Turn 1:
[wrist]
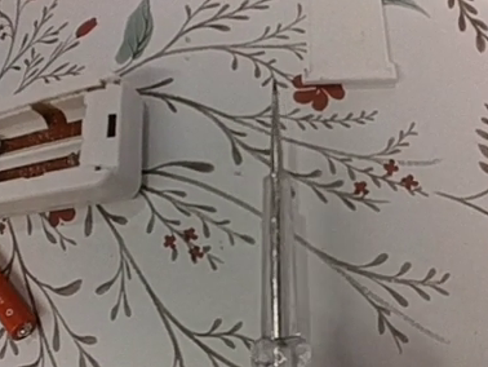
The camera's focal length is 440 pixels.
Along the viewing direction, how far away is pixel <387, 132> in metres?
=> 0.116 m
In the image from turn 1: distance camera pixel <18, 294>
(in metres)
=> 0.130 m
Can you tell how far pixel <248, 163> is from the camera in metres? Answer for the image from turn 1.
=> 0.123 m
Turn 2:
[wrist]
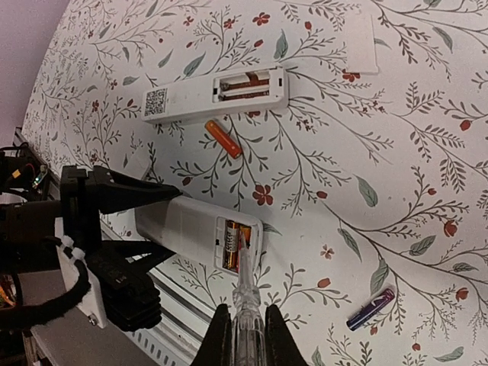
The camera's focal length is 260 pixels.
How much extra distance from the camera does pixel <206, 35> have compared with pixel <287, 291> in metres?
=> 0.043 m
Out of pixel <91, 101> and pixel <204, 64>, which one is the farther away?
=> Pixel <91, 101>
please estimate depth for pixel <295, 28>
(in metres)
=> 0.205 m
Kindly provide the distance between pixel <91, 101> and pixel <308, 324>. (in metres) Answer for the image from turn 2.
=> 0.390 m
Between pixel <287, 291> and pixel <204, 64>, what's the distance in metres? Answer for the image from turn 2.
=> 0.226 m
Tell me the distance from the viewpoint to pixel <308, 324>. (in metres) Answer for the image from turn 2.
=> 0.192 m
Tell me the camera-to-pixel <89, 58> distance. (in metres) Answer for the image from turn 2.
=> 0.342 m
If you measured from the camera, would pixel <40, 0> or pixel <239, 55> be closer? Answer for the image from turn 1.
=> Pixel <239, 55>
